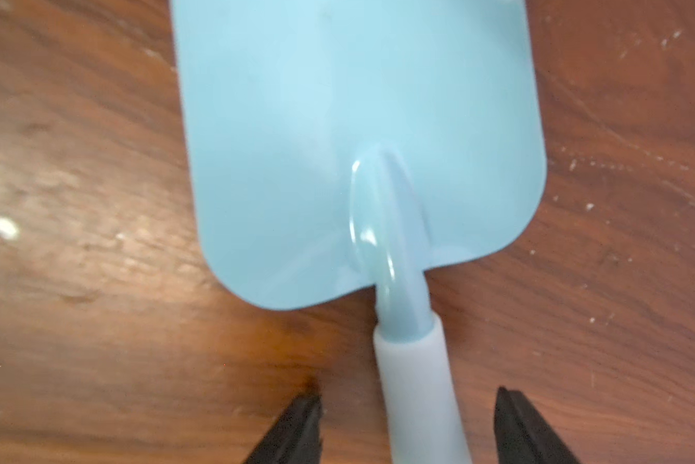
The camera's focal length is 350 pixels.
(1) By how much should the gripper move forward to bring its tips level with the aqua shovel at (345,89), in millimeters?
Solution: Roughly 8 mm
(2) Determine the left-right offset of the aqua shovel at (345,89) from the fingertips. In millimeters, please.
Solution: Left by 11 mm
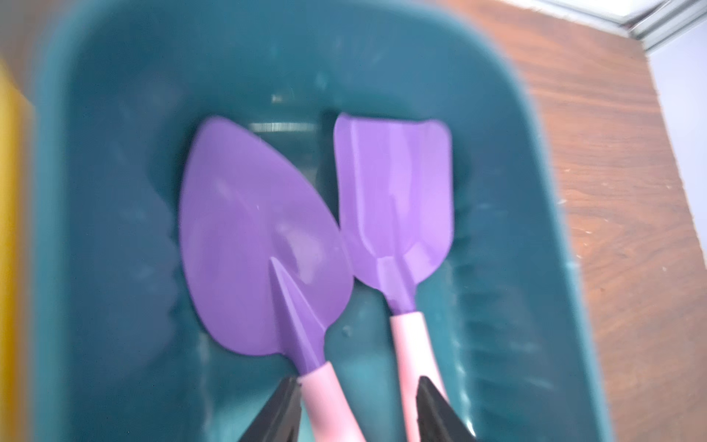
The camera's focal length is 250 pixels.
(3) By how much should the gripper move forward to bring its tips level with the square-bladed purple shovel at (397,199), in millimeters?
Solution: Roughly 64 mm
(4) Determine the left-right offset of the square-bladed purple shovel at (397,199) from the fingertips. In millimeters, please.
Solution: Right by 24 mm
